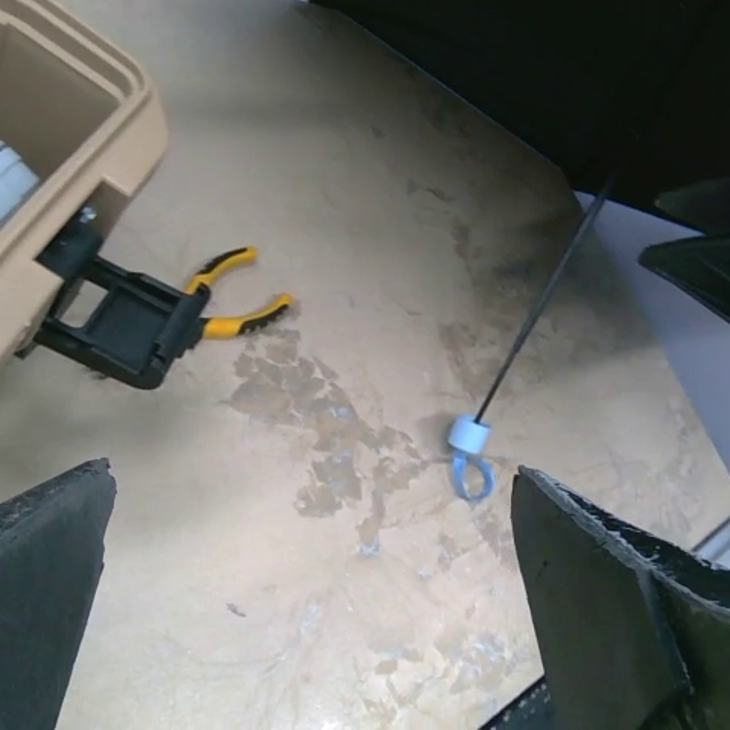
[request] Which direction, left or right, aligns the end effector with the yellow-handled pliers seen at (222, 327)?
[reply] Left.
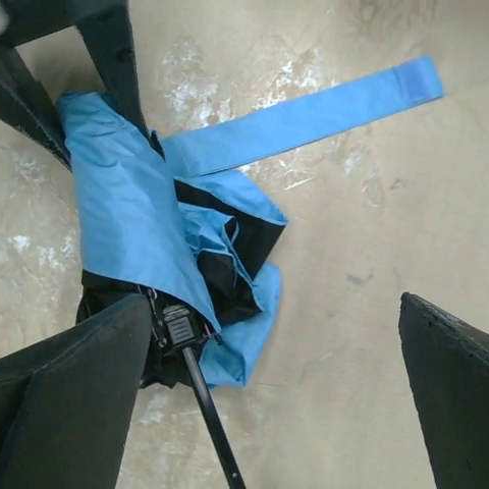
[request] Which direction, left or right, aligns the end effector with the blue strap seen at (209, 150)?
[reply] Left.
